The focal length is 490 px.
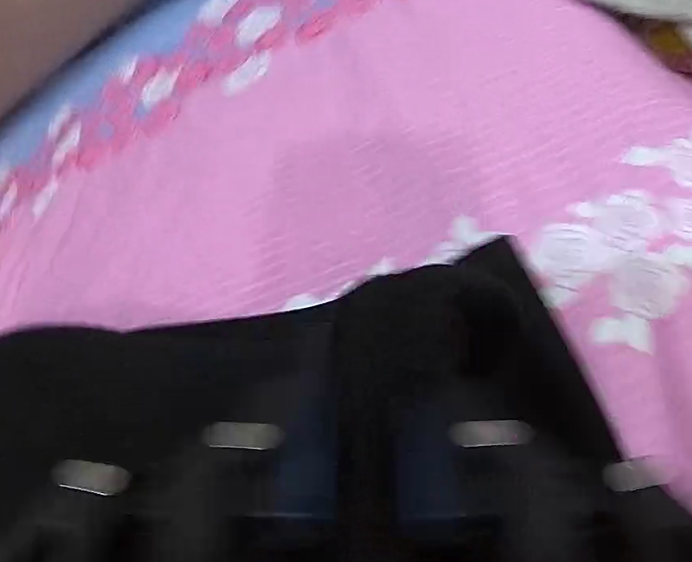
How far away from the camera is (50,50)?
0.39 m

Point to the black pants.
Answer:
(42, 423)

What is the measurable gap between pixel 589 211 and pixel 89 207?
27.8cm

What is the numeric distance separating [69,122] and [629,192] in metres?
0.40

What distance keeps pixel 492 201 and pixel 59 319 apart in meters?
0.23

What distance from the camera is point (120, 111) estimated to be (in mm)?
321

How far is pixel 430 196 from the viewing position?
0.615 ft

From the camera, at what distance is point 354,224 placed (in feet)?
0.64

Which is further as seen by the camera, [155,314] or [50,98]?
[50,98]

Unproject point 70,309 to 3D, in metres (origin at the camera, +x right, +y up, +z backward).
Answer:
(-0.151, -0.019, -0.243)

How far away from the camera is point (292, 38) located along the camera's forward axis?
0.27m

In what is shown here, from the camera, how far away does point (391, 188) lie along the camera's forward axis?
0.646ft

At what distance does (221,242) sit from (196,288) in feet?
0.08

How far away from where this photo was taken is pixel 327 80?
0.796 feet

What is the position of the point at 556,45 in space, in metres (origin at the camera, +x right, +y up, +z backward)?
(0.100, 0.109, -0.200)

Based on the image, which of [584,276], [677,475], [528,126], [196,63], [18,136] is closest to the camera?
[677,475]

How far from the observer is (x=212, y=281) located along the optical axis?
21.0 cm

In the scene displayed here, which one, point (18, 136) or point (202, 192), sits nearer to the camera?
point (202, 192)
